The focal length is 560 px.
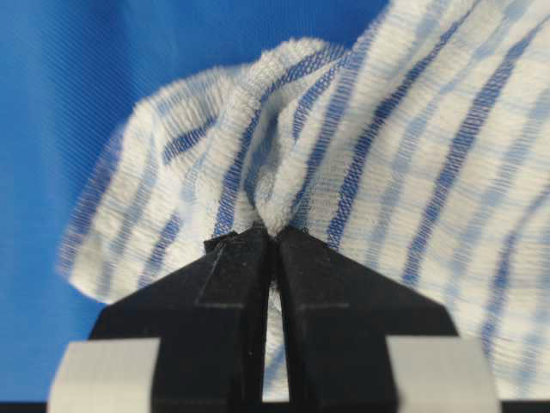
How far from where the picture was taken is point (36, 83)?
18.6cm

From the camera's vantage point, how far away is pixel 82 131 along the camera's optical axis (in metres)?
0.186

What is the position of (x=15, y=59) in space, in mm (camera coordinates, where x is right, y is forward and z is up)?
(-85, 186, 52)

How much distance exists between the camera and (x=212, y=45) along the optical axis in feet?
0.590

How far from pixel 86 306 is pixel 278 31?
0.376 ft

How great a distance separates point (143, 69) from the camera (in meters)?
0.182

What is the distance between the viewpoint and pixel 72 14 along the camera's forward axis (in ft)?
0.597

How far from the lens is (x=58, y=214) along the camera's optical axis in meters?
0.192

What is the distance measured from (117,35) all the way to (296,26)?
0.058 metres

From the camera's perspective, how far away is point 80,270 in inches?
7.33

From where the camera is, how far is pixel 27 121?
18.9cm

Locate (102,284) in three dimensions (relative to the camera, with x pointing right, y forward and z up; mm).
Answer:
(-56, 186, -23)

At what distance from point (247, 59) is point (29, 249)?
0.329ft

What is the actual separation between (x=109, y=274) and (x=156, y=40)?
7.8 cm

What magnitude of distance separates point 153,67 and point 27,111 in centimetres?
4.7

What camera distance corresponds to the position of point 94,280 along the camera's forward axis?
186 millimetres

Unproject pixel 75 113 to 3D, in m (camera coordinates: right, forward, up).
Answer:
(-0.065, 0.186, 0.034)

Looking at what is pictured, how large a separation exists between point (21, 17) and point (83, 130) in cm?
4.2
